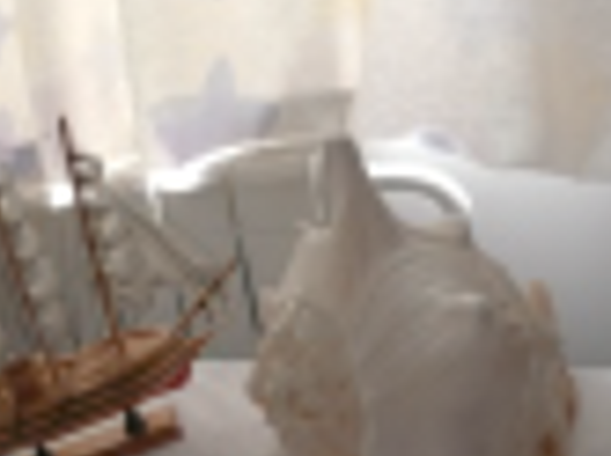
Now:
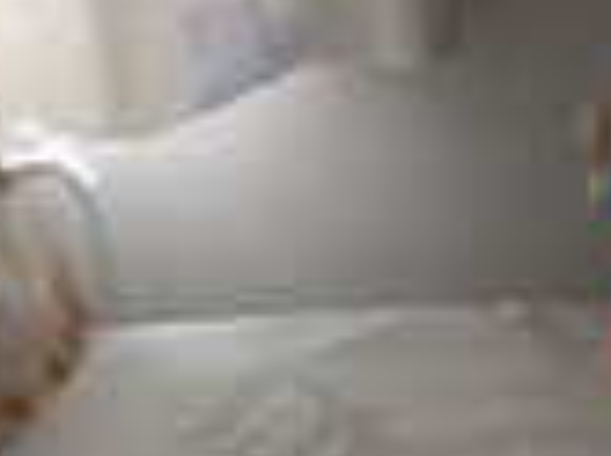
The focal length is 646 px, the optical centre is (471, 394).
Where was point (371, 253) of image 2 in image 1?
out of view
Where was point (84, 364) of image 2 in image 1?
[586, 405]
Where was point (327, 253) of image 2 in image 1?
out of view
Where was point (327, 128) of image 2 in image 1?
out of view
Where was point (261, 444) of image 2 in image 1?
out of view
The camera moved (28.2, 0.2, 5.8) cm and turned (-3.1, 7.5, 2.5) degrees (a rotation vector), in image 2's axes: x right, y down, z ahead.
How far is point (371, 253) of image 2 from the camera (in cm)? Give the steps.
In image 1: out of view, so can't triangulate
Estimated depth ≈ 64.4 cm
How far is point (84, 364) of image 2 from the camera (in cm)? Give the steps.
In image 1: (586, 405)
Lens distortion: too large to triangulate
Estimated depth ≈ 37.6 cm
